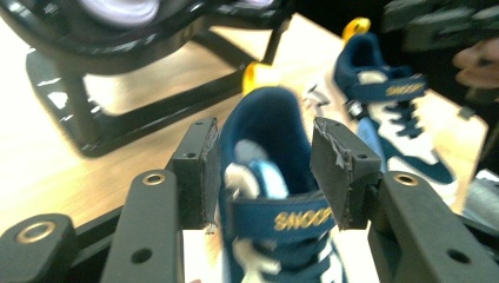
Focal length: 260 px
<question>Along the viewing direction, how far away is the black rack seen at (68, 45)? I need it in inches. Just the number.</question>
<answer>6</answer>
